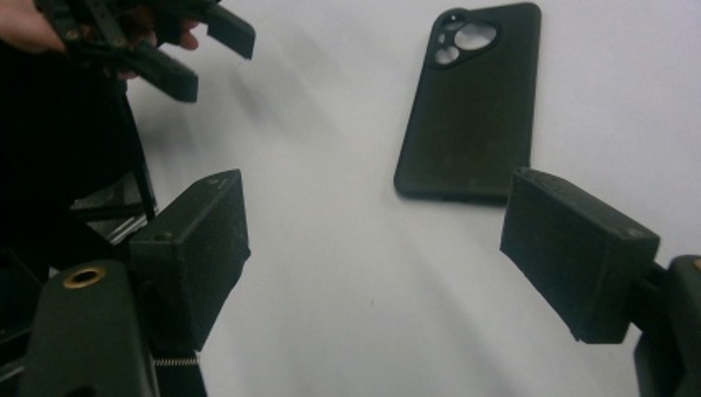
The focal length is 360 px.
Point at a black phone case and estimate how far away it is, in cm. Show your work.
Pixel: (465, 148)
Edges: (416, 95), (533, 106)
Apparent span = sqrt((533 - 416)**2 + (106 - 95)**2) = 118 px
Physical span ~ 7.5 cm
Depth = focal length * physical span / apparent span = 360 * 7.5 / 118 = 22.9 cm
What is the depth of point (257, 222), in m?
0.265
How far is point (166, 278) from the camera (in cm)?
6.8
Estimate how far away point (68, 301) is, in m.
0.060
